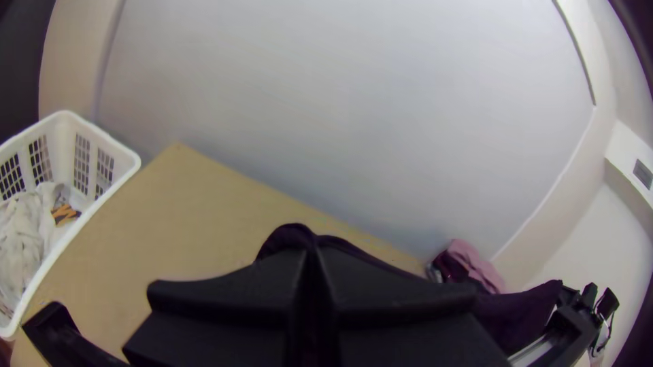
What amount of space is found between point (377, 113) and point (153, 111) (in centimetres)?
67.2

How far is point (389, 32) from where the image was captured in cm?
47.8

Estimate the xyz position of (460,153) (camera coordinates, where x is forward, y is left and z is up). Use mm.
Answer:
(650, -491, 112)

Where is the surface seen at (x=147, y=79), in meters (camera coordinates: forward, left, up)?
(0.527, 0.492, 0.330)

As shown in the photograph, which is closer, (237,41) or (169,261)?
(169,261)

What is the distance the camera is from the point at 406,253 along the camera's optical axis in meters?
0.766

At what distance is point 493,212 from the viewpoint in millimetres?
780

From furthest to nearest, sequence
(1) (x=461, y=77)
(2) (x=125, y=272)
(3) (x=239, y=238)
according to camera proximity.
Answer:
(1) (x=461, y=77) → (3) (x=239, y=238) → (2) (x=125, y=272)

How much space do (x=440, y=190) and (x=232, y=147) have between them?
2.265 ft

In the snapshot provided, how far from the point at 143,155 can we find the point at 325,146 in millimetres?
617

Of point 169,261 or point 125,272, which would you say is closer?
point 125,272

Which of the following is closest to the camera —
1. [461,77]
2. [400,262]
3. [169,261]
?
[169,261]

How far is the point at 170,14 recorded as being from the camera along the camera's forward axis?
0.430 m

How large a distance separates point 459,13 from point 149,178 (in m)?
0.907

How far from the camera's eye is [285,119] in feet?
2.004

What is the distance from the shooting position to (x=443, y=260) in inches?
26.01

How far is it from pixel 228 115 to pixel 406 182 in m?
0.575

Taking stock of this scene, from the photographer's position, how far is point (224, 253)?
0.412m

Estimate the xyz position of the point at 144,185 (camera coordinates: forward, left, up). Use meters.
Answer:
(0.414, 0.356, 0.006)

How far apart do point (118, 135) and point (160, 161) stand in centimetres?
35.7

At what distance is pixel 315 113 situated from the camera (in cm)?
60.4

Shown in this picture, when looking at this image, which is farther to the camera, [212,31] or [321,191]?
[321,191]

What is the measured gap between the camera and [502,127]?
58.7 centimetres
